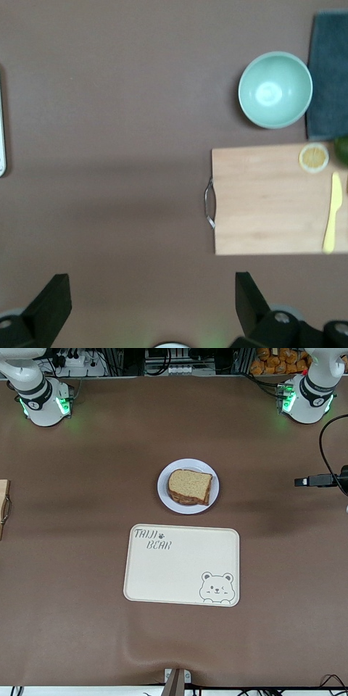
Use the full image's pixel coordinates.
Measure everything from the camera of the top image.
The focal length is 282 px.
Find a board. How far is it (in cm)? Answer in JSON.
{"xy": [278, 210], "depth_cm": 59.8}
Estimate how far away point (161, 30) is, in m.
0.561
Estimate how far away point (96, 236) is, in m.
0.656
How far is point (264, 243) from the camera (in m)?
0.614
